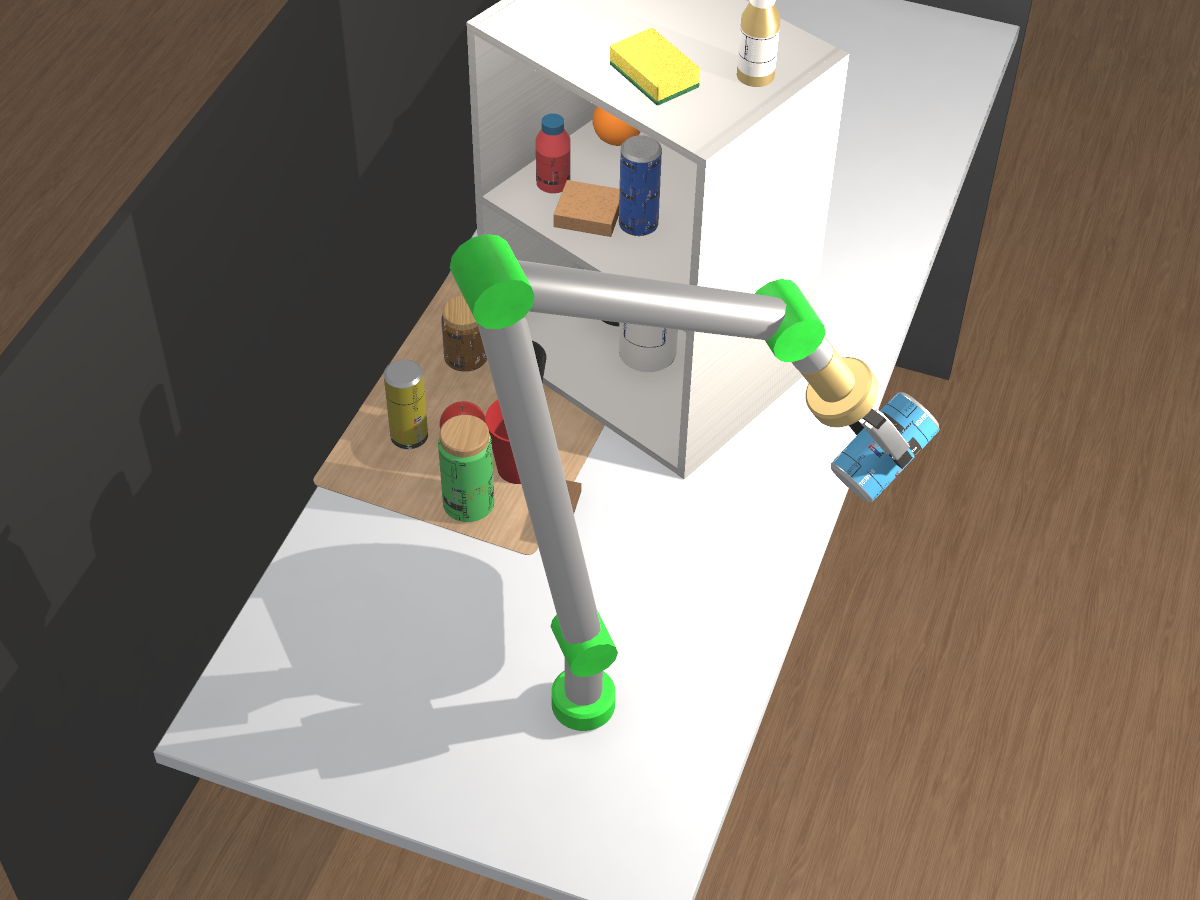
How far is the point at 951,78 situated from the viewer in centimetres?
321.0

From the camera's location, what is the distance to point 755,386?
2.64 meters

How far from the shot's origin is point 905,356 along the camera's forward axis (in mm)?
3978

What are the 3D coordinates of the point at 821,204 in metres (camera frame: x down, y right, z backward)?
(-0.323, 0.291, -2.488)

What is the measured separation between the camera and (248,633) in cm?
243.8

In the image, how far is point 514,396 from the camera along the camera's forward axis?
1.87 m

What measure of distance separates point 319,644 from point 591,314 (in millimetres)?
788

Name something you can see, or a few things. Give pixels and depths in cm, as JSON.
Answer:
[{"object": "sponge", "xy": [654, 66], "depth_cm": 225.4}, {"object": "box", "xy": [587, 208], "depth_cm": 251.1}]

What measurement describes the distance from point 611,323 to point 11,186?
214.0 cm

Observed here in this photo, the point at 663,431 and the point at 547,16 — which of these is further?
the point at 663,431

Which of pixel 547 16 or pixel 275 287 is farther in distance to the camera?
pixel 275 287

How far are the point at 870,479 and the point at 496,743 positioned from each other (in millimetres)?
569

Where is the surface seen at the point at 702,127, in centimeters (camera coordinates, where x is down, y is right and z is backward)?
(-37.9, 12.0, -222.6)

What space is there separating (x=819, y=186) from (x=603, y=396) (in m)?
0.46

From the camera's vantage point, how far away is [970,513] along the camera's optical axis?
3745 mm

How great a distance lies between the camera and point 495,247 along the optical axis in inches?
69.28

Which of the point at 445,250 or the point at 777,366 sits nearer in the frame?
the point at 777,366

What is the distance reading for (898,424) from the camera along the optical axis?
2184 millimetres
